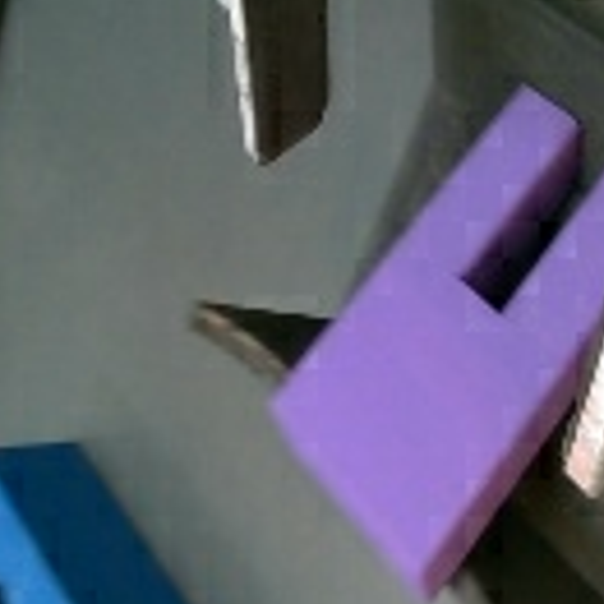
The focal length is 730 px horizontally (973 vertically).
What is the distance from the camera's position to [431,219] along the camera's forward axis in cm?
19.4

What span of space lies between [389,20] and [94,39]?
0.16m

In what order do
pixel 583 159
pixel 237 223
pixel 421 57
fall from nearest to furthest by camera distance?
pixel 583 159 < pixel 421 57 < pixel 237 223

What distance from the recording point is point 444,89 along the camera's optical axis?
0.24m

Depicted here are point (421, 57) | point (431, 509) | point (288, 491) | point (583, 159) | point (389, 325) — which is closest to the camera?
point (431, 509)

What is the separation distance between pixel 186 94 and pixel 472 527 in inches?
8.32

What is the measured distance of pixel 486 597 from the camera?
0.16m

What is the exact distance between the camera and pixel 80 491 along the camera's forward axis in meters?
0.33

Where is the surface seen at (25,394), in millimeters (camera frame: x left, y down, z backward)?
(142, 37, -387)

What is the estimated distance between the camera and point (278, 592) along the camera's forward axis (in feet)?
0.92

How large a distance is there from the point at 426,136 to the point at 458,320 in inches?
3.12

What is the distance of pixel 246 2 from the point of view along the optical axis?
149mm

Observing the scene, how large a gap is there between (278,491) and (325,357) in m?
0.11

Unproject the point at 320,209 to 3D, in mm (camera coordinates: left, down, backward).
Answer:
(-8, -25, -277)

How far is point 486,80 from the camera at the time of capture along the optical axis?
221mm

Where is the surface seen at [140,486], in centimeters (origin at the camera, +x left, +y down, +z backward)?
(7.2, 6.3, -33.1)

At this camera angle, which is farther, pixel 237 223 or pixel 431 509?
pixel 237 223

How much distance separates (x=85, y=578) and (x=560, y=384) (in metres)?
0.21

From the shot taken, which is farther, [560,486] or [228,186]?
[228,186]

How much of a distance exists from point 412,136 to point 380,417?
0.11 meters

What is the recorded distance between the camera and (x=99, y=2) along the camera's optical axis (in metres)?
0.36

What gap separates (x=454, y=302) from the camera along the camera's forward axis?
18.1cm

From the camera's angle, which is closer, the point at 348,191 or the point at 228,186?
the point at 348,191
